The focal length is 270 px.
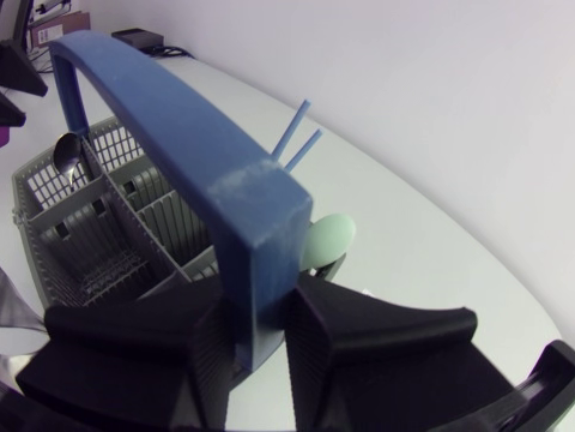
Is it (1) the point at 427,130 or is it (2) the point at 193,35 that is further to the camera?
(2) the point at 193,35

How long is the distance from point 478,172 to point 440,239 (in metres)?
0.141

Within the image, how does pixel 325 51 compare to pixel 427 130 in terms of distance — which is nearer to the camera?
pixel 427 130

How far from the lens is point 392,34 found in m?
0.365

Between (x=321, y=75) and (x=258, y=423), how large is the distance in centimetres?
56.1

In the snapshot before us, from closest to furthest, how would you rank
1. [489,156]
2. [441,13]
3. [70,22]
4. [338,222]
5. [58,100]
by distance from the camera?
[338,222], [441,13], [489,156], [58,100], [70,22]

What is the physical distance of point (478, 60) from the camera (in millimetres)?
296

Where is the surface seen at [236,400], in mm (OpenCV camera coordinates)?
(-39, 156, 188)

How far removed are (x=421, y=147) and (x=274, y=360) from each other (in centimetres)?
41.7

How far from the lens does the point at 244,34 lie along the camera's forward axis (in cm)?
54.9

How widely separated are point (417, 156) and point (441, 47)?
0.204 m

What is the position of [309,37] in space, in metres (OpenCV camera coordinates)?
(0.052, -0.355, 0.462)

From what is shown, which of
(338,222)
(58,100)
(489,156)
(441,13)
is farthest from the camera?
(58,100)

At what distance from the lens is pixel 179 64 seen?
63.7 cm

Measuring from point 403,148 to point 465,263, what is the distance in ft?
0.769

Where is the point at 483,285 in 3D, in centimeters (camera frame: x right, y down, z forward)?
(31.4, 11.3, 34.3)

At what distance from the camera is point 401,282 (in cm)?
31.4

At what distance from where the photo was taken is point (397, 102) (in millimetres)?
429

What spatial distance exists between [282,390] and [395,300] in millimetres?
168

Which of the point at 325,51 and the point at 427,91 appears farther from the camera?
the point at 325,51

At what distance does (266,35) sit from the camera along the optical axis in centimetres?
51.7

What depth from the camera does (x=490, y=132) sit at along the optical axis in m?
0.340

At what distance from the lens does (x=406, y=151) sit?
462 millimetres
